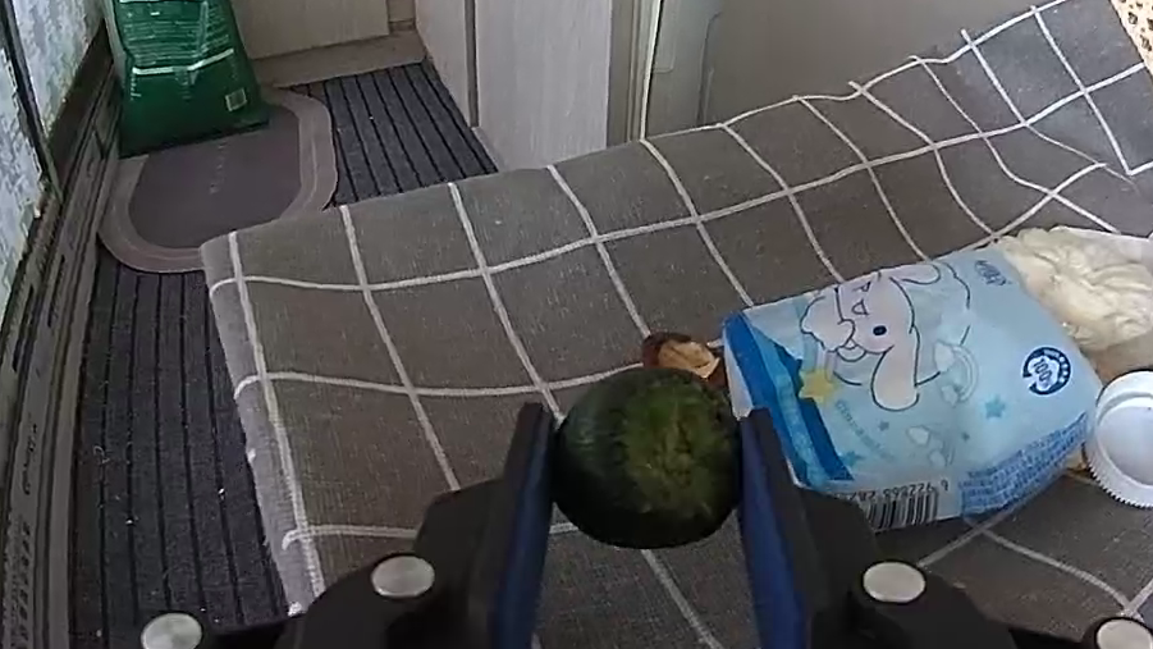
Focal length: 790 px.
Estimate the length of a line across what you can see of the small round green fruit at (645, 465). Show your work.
Actual size ≈ 2.7 cm
Edge pixels: (645, 369), (645, 548)
Size in the image = 548 − 369 = 179 px
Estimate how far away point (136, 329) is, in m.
0.795
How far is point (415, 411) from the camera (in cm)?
15.6
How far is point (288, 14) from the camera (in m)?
1.275
